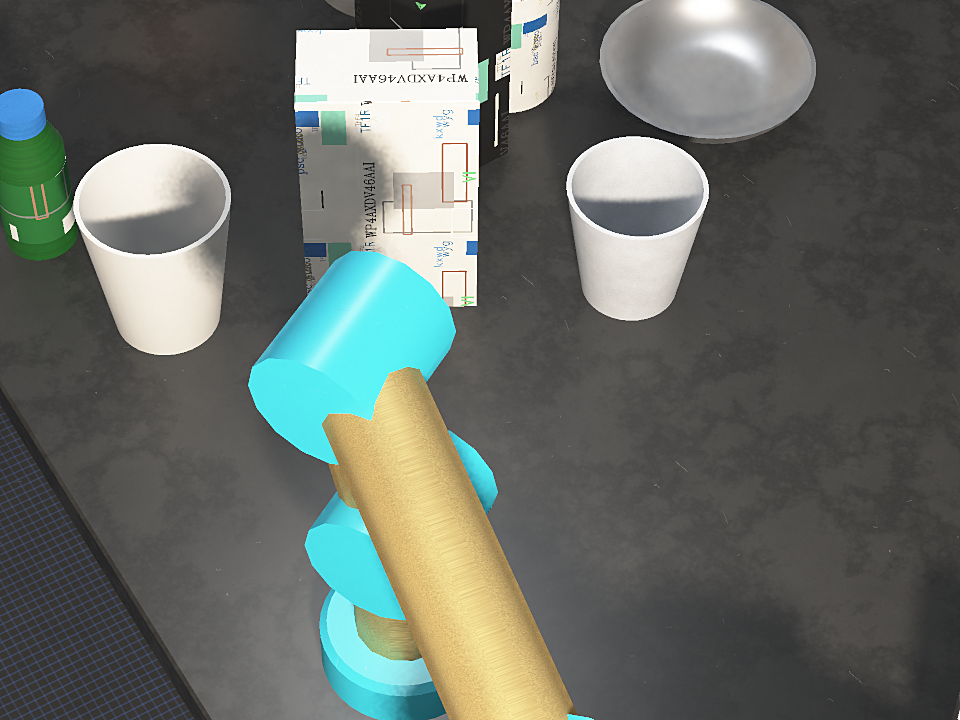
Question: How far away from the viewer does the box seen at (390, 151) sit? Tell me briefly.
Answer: Looks like 137 cm.

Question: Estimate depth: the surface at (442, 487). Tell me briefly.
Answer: About 108 cm from the camera.

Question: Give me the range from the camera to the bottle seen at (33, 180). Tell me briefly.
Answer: Looks like 144 cm.

